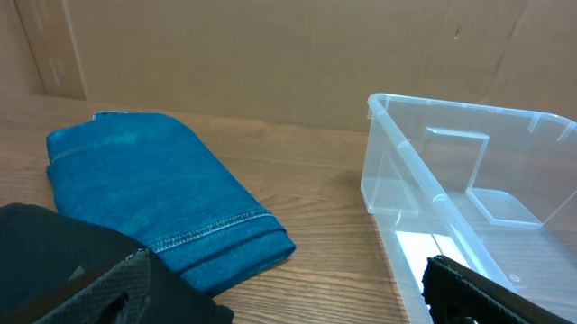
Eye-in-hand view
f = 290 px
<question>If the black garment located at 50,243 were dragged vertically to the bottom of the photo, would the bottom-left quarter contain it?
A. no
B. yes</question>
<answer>B.</answer>
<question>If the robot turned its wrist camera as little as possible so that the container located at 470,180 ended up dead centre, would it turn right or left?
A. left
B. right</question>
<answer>B.</answer>
